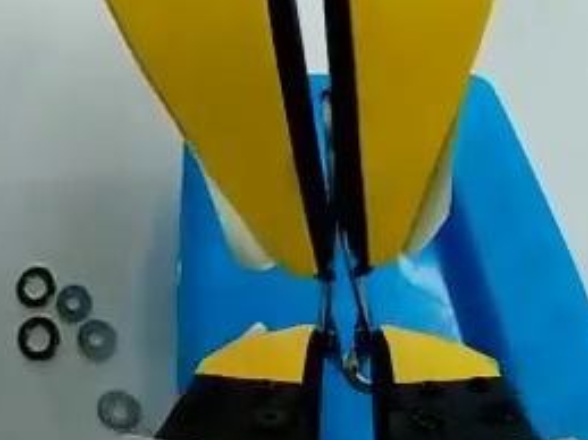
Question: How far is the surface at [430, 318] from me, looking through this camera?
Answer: 0.180 metres.

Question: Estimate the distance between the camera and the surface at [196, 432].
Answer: 0.074 metres.

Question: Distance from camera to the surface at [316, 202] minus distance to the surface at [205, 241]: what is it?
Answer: -0.106 metres.

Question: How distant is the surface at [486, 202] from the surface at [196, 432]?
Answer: 0.149 metres.

